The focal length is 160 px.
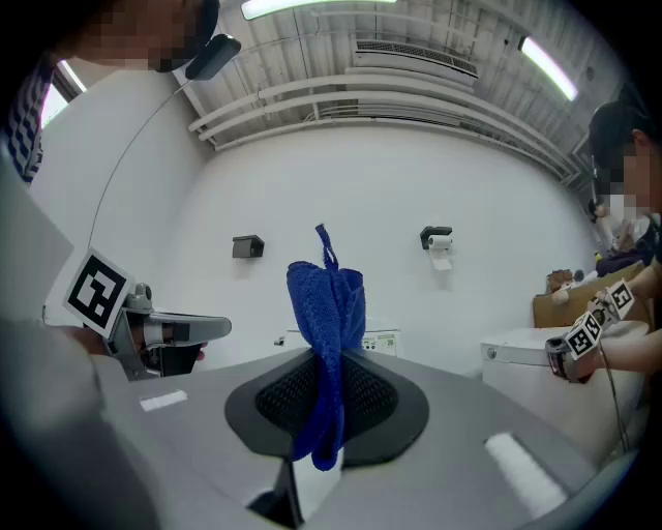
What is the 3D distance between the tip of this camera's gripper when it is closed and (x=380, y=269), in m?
0.782

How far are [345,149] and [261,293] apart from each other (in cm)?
135.6

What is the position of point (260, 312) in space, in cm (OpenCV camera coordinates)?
(-40.5, 24.1, 81.5)

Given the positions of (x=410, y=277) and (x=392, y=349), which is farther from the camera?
(x=410, y=277)

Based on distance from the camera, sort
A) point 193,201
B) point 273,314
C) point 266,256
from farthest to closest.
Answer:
point 193,201 > point 266,256 > point 273,314

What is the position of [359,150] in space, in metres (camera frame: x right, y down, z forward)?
(0.238, -1.042, 1.171)

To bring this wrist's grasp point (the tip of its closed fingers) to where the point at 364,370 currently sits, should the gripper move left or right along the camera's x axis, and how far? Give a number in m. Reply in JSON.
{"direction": "right", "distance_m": 0.024}

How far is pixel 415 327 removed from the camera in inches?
28.64

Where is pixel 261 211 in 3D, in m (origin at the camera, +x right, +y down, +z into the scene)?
(-0.515, -0.417, 1.037)

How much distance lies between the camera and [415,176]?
1.034 m

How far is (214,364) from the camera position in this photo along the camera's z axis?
72.3cm

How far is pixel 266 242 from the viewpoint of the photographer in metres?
0.949

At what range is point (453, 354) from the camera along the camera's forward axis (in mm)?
657

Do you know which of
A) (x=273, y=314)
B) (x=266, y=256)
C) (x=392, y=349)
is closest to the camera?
(x=392, y=349)

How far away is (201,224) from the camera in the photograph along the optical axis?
1.074 meters

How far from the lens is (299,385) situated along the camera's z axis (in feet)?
0.248

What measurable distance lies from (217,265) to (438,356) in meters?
1.448

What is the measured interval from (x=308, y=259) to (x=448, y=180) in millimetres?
1285

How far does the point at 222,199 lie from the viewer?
1135 mm

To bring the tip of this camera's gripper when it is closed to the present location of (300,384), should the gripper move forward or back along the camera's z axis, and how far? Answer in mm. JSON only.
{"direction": "back", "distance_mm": 30}

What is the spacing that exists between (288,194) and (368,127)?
121.0cm

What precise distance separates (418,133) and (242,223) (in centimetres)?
197.1

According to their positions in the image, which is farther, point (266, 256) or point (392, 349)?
point (266, 256)

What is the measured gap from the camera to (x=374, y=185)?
102.5 centimetres

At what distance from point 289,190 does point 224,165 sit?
1.029 metres

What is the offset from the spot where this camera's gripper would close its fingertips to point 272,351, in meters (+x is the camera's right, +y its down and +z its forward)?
(-0.309, 0.382, 0.636)

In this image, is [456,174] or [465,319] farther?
[456,174]
